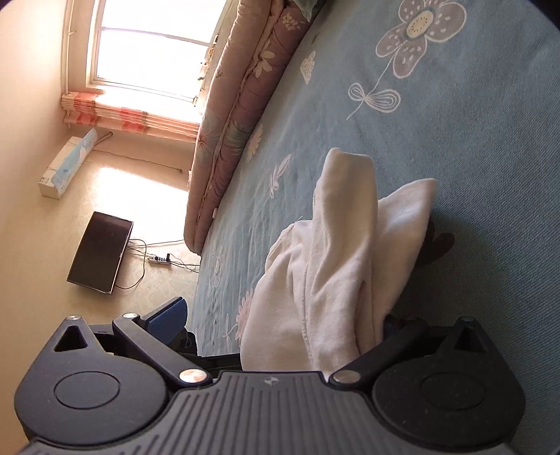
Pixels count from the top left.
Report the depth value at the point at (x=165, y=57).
2.02 m
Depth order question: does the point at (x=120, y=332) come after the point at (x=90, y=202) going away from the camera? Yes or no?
No
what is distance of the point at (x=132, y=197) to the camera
2.38 m
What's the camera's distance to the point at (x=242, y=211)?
0.77 m
